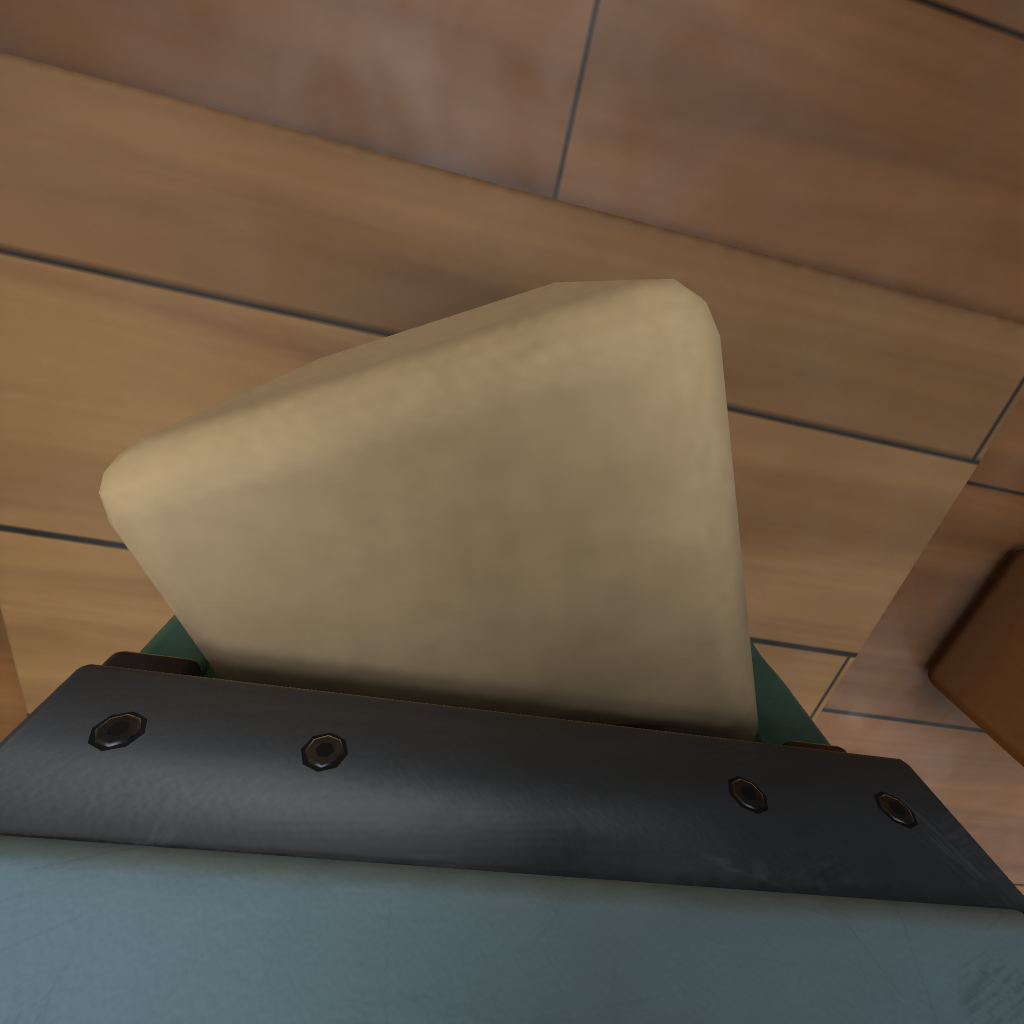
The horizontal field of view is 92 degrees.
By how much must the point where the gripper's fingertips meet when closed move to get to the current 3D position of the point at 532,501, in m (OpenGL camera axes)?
(0.008, 0.012, 0.093)

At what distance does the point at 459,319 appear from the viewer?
96mm

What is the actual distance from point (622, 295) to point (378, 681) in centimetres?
5.8

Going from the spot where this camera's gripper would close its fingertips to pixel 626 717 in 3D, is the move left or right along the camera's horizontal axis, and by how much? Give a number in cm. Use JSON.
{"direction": "right", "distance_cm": 2.3}

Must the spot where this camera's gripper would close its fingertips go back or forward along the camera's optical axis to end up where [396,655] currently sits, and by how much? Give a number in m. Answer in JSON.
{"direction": "back", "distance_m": 0.085}

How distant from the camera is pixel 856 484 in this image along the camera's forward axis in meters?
0.20

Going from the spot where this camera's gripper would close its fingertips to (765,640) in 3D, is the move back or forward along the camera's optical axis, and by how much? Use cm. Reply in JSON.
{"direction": "forward", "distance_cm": 7.9}

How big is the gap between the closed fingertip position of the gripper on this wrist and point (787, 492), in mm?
127

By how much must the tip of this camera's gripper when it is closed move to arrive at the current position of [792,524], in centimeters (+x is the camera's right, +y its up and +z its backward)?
(12.2, 0.6, -5.3)

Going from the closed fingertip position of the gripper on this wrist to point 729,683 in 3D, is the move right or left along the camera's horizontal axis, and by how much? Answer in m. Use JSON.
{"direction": "right", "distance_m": 0.038}

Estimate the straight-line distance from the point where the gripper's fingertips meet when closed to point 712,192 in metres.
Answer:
0.13

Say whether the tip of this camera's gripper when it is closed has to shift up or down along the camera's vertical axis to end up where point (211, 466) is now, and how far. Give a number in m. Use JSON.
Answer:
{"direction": "up", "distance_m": 0.016}

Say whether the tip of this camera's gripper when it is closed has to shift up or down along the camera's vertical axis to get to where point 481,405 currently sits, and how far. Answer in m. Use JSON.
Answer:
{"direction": "up", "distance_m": 0.023}

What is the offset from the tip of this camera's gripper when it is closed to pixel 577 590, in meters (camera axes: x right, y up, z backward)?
(0.014, 0.001, 0.088)

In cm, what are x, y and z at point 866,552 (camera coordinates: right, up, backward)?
(15.3, -1.7, -21.3)

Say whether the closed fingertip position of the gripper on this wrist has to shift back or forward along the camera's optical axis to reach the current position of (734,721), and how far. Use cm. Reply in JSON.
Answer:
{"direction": "back", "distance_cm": 7.6}

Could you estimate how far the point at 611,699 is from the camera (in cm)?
7.3

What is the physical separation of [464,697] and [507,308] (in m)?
0.06

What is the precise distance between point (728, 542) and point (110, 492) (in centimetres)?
7.5

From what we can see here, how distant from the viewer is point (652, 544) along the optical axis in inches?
2.45
